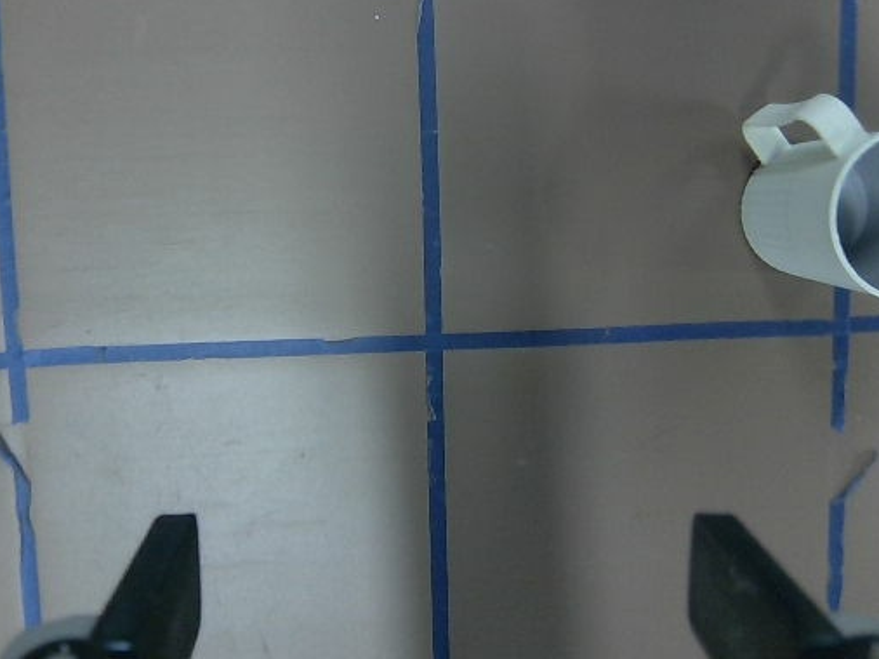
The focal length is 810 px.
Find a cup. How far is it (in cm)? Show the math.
Location: (820, 206)
Edge pixels: (834, 98), (834, 284)
Span in pixels = 284 - 98 = 186 px
Physical span ≈ 9.0 cm
Distance from the camera = focal length * physical span / span in pixels = 810 * 9.0 / 186 = 39.2 cm
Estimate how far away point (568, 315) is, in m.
0.469
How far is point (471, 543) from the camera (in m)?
0.478
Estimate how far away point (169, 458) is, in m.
0.468
